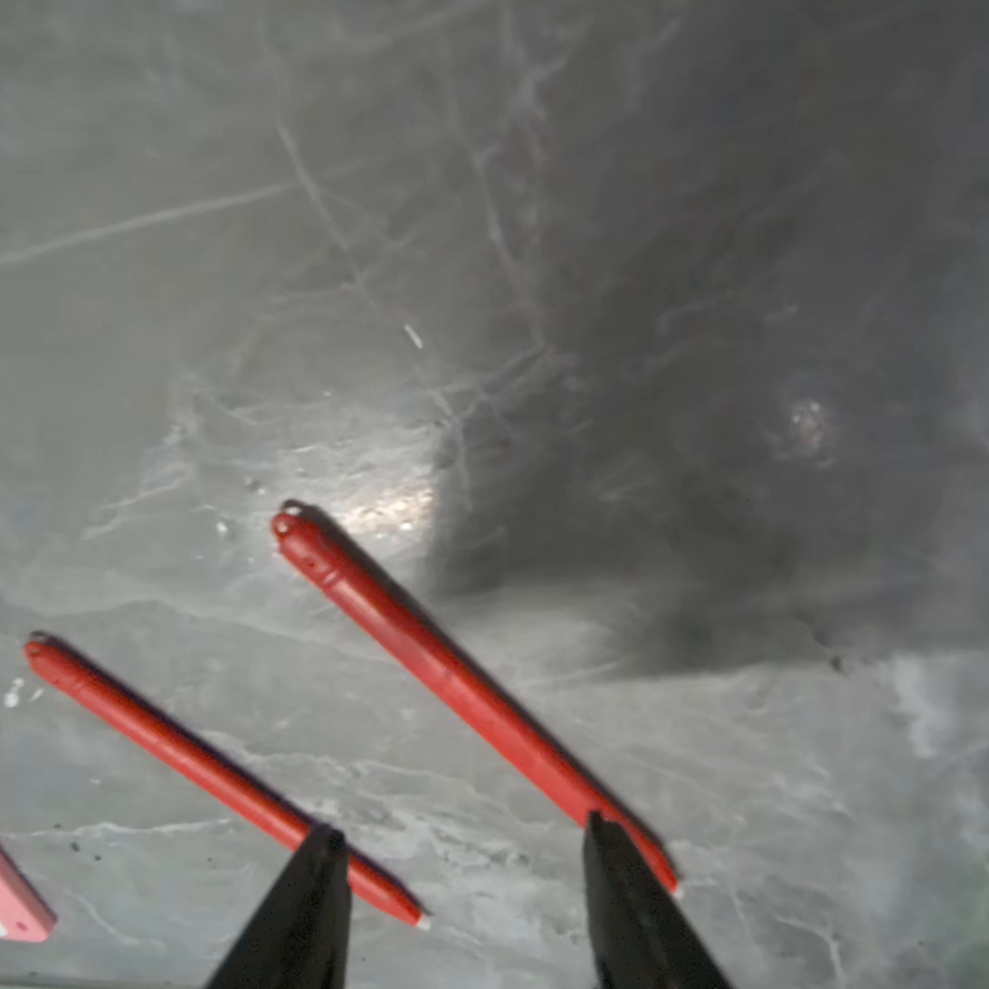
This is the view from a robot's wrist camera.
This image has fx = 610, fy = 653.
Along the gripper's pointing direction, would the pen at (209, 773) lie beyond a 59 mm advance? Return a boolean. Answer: False
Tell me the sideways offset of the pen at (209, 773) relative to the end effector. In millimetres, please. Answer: Roughly 53 mm left.
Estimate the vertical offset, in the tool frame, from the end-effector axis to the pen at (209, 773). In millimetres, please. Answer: You'd move 28 mm down.
